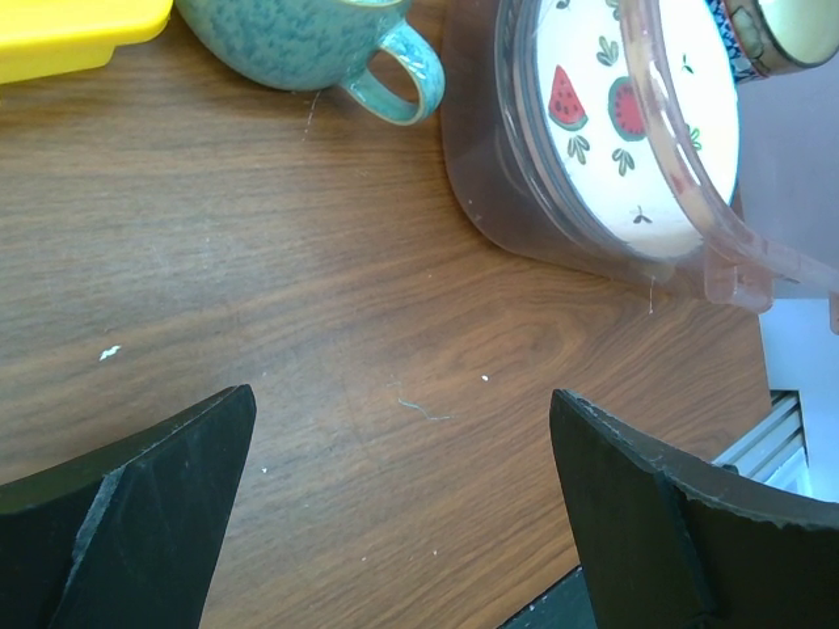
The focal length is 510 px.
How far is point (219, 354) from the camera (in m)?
0.239
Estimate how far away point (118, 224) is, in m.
0.218
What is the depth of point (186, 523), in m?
0.106
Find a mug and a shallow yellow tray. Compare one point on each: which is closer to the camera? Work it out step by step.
Mug: at (286, 45), depth ~ 20.9 cm
Shallow yellow tray: at (47, 36), depth ~ 15.7 cm
Compare the depths: 15.7 < 20.9
Closer to the camera: shallow yellow tray
